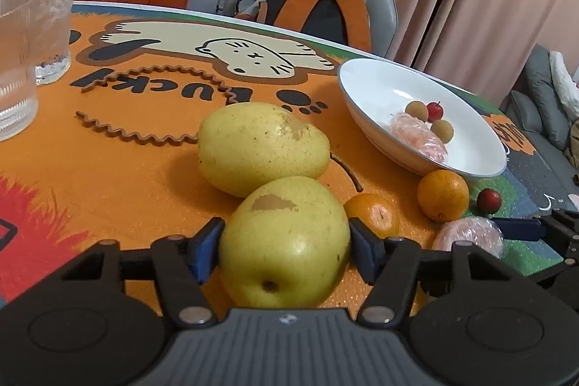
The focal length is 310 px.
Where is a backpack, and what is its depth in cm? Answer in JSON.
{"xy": [312, 9], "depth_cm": 72.1}
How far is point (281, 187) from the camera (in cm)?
13.1
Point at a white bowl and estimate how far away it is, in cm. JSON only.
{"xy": [379, 88], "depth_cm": 35.6}
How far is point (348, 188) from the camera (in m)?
0.235
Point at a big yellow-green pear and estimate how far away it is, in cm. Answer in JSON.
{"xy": [284, 243], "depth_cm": 10.7}
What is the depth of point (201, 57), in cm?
34.4
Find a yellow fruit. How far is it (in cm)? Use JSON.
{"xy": [442, 192], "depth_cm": 21.1}
